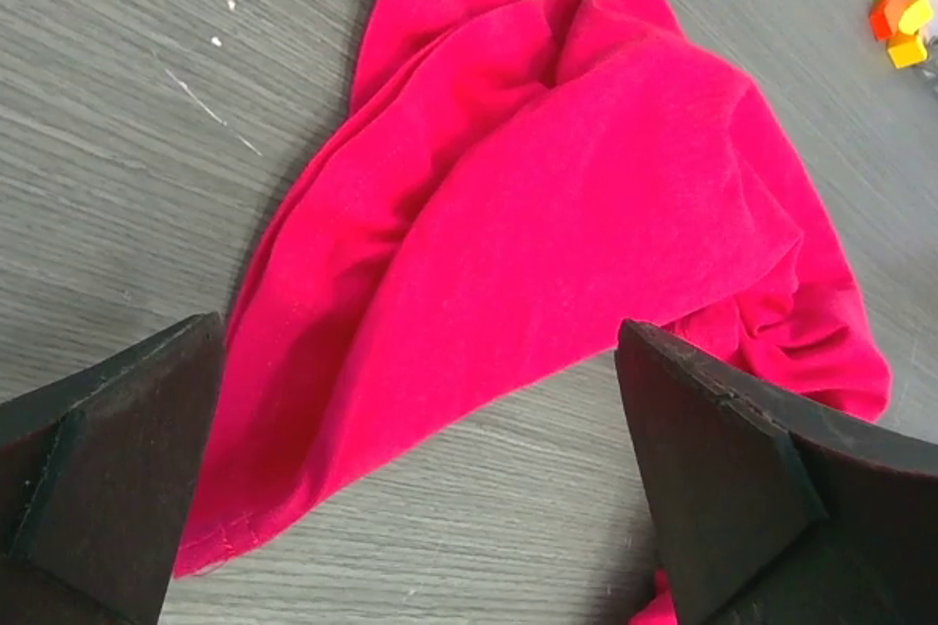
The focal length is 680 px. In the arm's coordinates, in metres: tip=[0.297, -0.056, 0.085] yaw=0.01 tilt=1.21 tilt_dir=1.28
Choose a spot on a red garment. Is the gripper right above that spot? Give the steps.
Red garment: pixel (553, 191)
Going straight down, the gripper lands at: (272, 352)
Offset right in the picture ≈ 0.097 m
Offset up in the picture ≈ 0.063 m
Picture right, in the arm's axes = (cos(yaw), sin(yaw)) = (cos(0.01), sin(0.01)) = (1.000, 0.010)
Picture up, in the arm's axes = (-sin(yaw), cos(yaw)) = (-0.010, 1.000)
Move = offset right × picture right + offset up × picture up = 0.097 × (1.000, 0.010) + 0.063 × (-0.010, 1.000) = (0.096, 0.064) m
Target = tip + move = (0.297, -0.056) + (0.096, 0.064) = (0.393, 0.008) m
Distance to move = √(0.096² + 0.064²) = 0.115 m
Lined up (within 0.02 m)? 0.115 ≥ 0.02, so no
